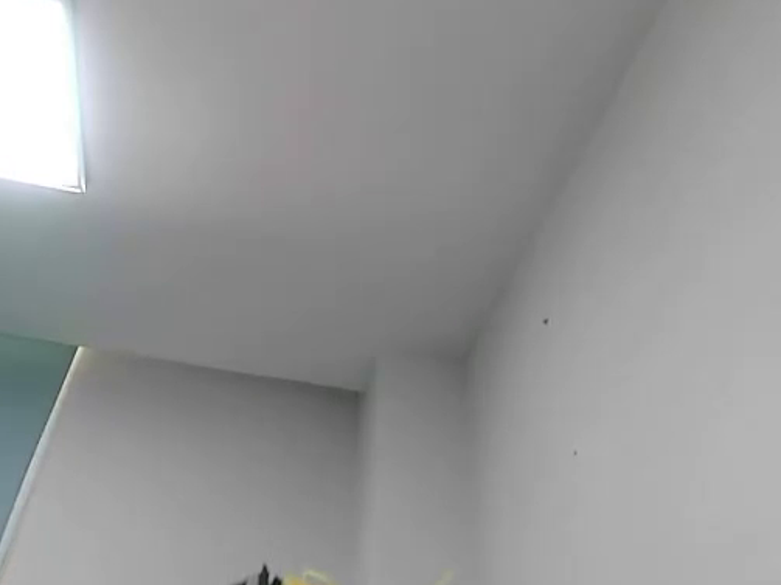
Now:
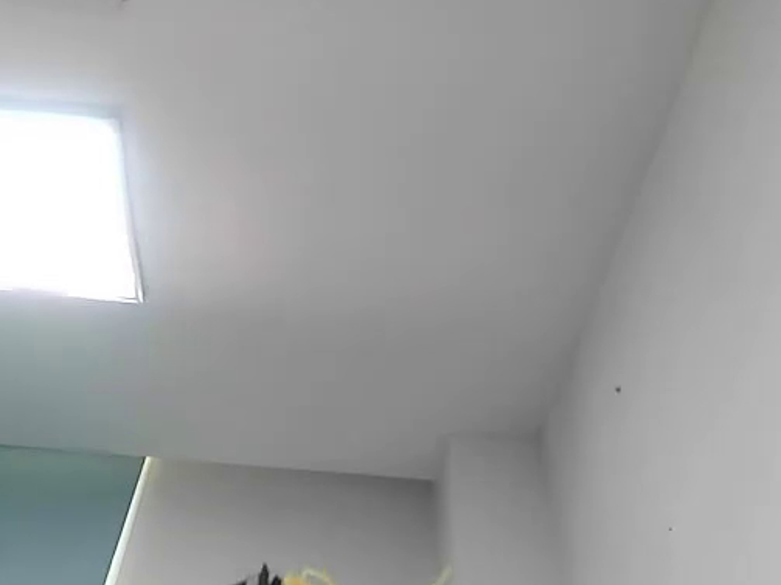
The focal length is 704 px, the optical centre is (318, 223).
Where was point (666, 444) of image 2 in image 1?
[587, 379]
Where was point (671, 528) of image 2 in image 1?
[581, 456]
